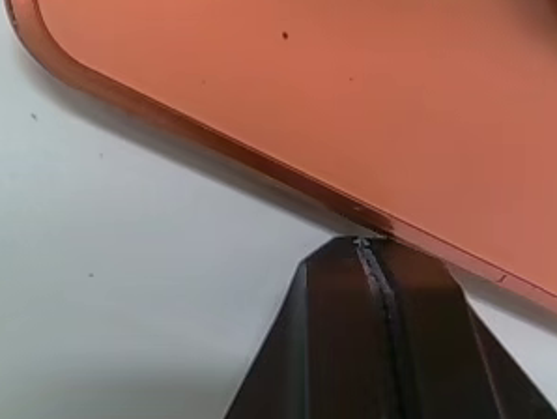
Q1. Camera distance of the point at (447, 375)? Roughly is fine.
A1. 0.07 meters

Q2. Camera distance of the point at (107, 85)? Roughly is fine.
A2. 0.08 meters

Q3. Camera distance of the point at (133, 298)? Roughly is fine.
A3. 0.09 meters

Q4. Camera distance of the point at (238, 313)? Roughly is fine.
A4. 0.10 meters

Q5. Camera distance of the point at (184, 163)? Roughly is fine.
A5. 0.09 meters

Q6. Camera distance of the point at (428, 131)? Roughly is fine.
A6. 0.09 meters

